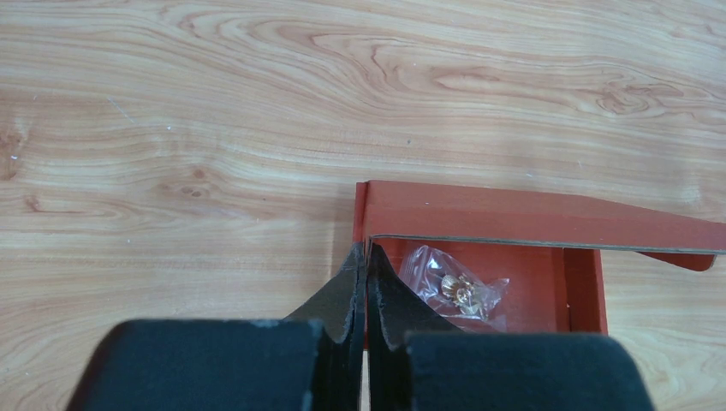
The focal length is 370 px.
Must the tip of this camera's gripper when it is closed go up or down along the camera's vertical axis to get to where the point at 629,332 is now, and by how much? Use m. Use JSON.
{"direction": "down", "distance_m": 0.061}

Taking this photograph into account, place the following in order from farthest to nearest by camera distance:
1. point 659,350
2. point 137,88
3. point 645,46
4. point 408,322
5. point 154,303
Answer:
point 645,46
point 659,350
point 137,88
point 154,303
point 408,322

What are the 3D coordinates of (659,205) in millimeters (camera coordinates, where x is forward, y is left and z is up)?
(258, -205, 2)

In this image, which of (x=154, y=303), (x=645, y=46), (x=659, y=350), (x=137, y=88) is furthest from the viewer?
(x=645, y=46)

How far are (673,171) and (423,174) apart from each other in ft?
0.638

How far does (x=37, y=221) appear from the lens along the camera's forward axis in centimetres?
18.0

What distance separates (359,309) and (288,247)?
0.123 m

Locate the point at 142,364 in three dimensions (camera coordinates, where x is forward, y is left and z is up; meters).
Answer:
(0.031, 0.019, -0.013)

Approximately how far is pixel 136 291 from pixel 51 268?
4.0 centimetres

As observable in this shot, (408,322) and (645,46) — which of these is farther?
(645,46)

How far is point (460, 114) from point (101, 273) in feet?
0.727

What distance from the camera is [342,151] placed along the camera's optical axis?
220 millimetres

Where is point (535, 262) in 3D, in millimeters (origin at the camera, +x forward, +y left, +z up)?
(218, -98, -32)

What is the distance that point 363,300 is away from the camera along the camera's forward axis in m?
0.093

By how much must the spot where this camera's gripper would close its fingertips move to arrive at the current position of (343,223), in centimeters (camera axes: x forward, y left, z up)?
(6.1, 1.3, 1.0)

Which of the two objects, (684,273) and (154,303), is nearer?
(154,303)

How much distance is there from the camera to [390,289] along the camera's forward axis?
9.7 centimetres

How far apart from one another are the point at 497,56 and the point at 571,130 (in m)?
0.073

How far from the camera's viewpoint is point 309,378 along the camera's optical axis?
31 millimetres

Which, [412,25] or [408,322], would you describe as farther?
[412,25]

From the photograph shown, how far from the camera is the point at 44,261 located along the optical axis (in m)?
0.176

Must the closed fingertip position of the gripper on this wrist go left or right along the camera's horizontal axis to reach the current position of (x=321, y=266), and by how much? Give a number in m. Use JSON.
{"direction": "left", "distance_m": 0.025}

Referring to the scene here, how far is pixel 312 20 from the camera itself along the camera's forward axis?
235mm

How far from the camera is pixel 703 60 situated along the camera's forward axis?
29.9 centimetres

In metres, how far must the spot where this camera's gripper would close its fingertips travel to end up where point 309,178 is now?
0.079

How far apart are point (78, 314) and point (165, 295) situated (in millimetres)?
39

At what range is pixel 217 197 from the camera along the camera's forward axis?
0.199m
